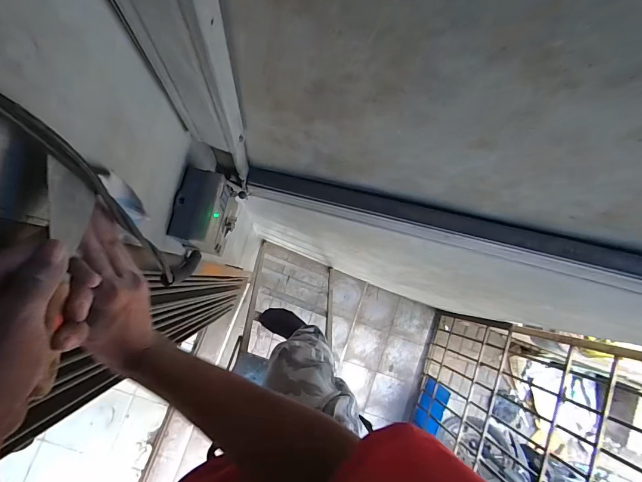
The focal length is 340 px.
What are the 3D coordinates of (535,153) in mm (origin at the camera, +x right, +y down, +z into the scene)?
(225, -92, 359)

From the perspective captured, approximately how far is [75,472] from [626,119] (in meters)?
2.912

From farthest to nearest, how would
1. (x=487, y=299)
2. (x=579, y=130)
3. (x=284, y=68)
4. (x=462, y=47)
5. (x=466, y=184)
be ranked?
(x=487, y=299) → (x=466, y=184) → (x=284, y=68) → (x=579, y=130) → (x=462, y=47)

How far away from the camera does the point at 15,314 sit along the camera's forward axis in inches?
7.82

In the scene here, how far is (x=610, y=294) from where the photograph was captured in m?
1.038

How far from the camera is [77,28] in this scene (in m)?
0.263

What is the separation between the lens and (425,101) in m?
0.338

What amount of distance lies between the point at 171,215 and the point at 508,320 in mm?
1818

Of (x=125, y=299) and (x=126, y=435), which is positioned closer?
(x=125, y=299)

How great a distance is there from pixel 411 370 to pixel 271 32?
2.683m

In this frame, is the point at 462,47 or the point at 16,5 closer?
the point at 16,5

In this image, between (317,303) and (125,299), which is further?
(317,303)

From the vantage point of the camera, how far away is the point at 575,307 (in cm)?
127.1

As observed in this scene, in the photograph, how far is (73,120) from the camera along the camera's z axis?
0.940 feet

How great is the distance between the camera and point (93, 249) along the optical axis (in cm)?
31.9

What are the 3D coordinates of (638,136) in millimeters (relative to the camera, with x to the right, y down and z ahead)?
(266, -87, 288)

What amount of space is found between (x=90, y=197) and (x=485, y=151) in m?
0.397

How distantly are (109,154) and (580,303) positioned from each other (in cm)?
147.8

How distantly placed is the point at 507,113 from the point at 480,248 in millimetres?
334

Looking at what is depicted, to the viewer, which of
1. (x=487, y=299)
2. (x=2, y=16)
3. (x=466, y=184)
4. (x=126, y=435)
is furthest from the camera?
(x=126, y=435)

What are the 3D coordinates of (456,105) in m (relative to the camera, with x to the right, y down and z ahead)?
(0.131, -0.131, 0.330)

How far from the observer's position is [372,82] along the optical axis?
337mm

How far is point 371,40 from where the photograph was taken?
0.936 ft
